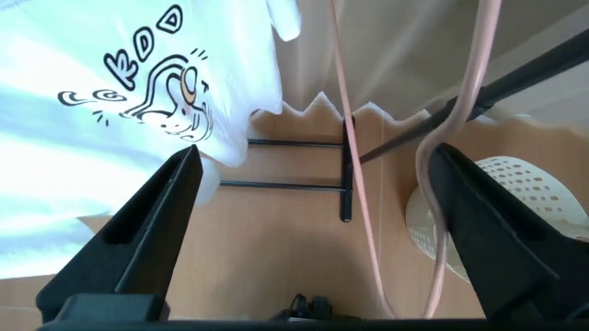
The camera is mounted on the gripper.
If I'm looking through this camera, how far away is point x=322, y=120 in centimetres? About 118.8 cm
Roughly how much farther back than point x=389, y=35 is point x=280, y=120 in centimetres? About 58.4 cm
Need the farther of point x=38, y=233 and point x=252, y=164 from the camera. Point x=252, y=164
